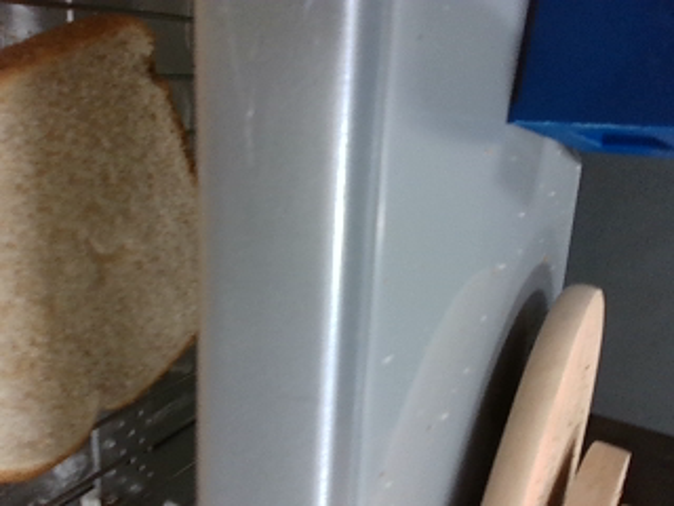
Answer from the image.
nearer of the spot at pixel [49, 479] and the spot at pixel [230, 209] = the spot at pixel [230, 209]
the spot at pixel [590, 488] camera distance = 0.191 m
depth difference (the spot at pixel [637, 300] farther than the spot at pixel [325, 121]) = 0.295 m
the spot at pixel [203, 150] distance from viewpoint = 0.097 m
